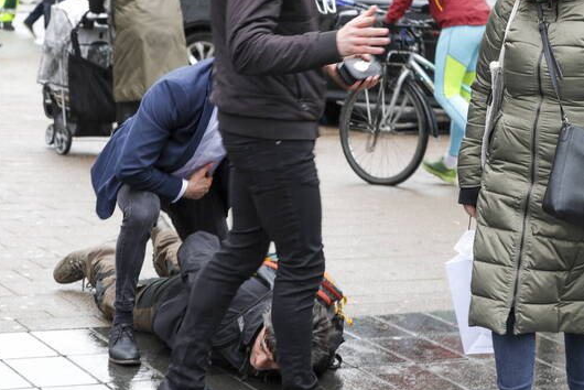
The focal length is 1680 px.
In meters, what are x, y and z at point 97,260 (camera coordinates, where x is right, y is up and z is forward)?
(-0.79, -0.27, 6.85)

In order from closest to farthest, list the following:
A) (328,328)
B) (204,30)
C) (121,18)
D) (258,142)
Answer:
(258,142) → (328,328) → (121,18) → (204,30)

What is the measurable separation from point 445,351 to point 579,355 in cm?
126

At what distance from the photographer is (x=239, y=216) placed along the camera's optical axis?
5.03m

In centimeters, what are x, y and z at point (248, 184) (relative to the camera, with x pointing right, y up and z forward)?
(-13, 3, 492)

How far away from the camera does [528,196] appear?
4.81m

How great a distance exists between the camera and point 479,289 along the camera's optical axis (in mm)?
4901

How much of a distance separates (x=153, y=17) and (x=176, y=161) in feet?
16.8

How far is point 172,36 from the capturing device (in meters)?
11.0

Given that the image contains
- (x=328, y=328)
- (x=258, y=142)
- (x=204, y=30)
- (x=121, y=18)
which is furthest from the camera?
(x=204, y=30)

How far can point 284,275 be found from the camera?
16.2 feet

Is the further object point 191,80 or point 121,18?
point 121,18

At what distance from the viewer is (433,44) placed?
11994 millimetres

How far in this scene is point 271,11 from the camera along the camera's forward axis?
4.70 metres

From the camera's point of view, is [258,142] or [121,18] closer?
[258,142]

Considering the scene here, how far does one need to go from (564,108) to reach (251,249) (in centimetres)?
102

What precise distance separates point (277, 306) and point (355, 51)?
33.6 inches

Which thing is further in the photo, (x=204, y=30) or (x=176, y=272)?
(x=204, y=30)

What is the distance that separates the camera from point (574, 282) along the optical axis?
4851 millimetres

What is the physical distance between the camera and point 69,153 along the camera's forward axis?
11.6m

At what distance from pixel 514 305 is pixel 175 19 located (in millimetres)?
6641

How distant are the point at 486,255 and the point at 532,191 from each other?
0.23 m

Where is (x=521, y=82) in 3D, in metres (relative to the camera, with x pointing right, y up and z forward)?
(0.66, 0.33, 4.85)
